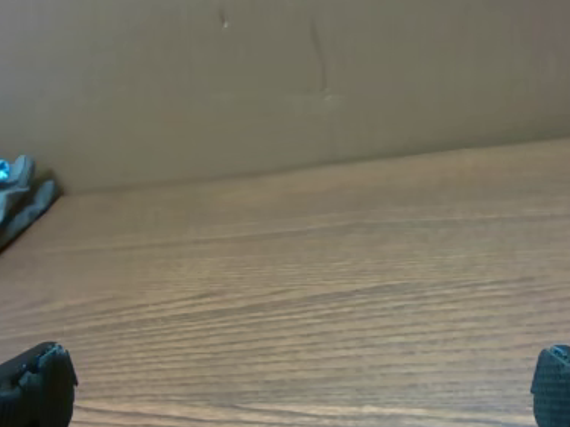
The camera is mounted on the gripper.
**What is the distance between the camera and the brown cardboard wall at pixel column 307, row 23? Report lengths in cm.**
54.5 cm

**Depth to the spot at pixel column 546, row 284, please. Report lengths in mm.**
361 mm

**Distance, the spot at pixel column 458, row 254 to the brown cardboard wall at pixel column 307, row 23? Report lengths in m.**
0.305 m

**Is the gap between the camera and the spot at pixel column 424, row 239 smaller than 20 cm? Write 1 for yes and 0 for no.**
0

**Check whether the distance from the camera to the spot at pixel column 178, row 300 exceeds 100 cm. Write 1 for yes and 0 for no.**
0

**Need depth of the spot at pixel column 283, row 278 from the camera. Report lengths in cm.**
44.6 cm

